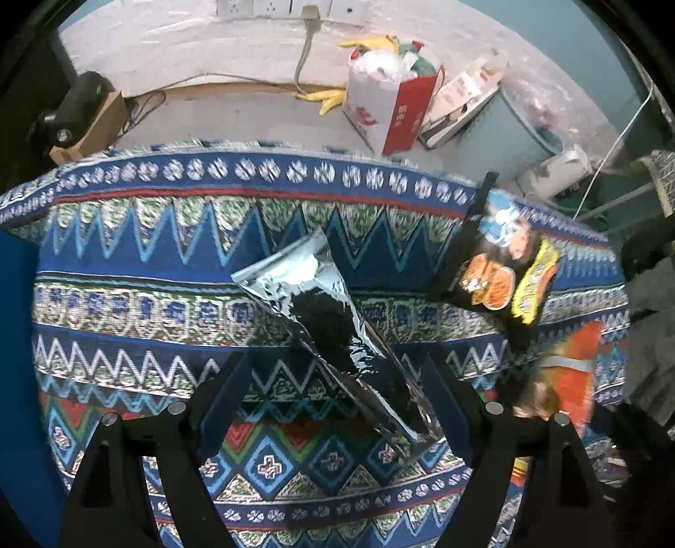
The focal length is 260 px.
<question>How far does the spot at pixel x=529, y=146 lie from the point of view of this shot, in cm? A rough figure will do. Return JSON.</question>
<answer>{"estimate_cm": 44}</answer>
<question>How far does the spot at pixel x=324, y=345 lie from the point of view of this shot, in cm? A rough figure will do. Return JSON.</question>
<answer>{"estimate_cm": 11}</answer>
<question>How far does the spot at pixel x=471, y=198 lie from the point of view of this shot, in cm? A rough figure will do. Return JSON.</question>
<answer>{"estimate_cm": 15}</answer>
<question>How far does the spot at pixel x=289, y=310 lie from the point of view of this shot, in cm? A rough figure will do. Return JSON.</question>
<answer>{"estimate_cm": 11}</answer>
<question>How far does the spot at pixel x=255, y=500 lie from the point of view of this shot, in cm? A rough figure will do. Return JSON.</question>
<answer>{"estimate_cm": 11}</answer>
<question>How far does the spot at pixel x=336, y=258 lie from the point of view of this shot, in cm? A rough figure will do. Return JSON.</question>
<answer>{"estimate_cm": 14}</answer>
